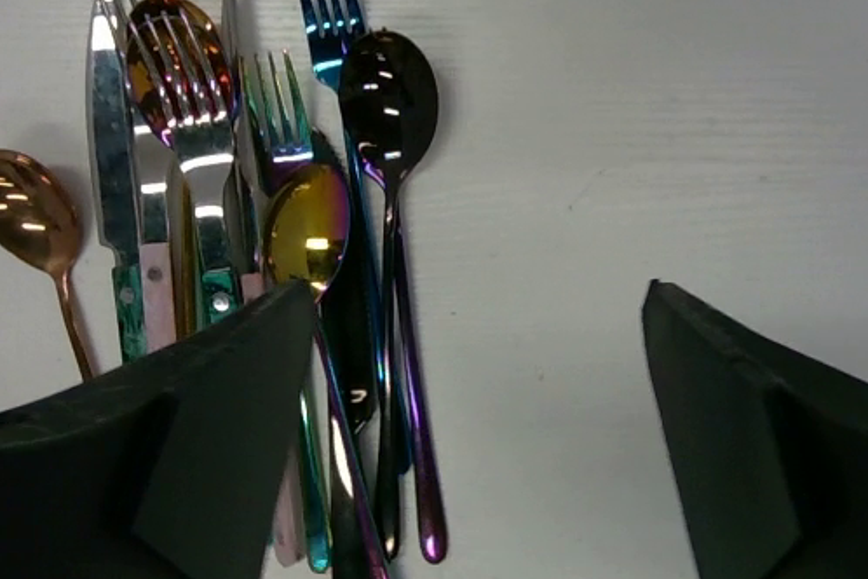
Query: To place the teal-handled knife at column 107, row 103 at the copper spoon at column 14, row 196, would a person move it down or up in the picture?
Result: Down.
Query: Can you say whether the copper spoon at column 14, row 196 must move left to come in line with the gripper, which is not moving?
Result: No.
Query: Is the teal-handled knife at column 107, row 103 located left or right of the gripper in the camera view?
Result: Left.
